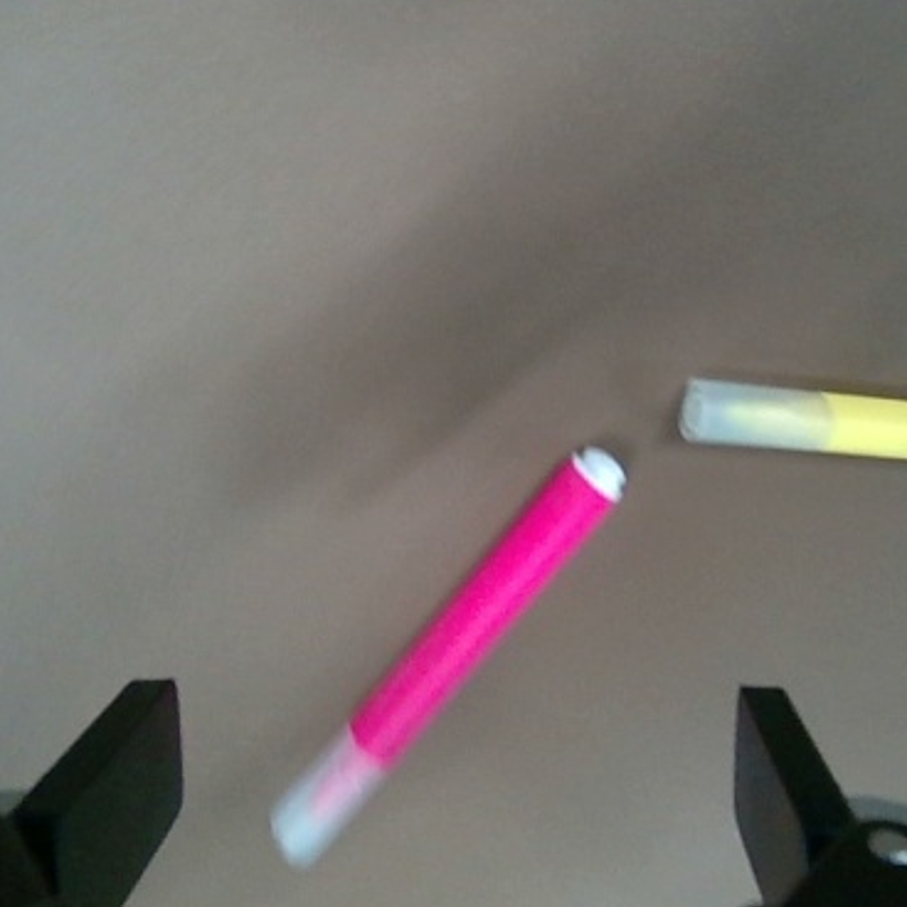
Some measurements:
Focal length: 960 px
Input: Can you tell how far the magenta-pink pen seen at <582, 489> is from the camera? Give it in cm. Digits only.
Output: 23.3
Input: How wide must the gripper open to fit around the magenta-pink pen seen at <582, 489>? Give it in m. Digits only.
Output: 0.016
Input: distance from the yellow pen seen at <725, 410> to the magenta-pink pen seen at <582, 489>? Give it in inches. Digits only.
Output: 1.6
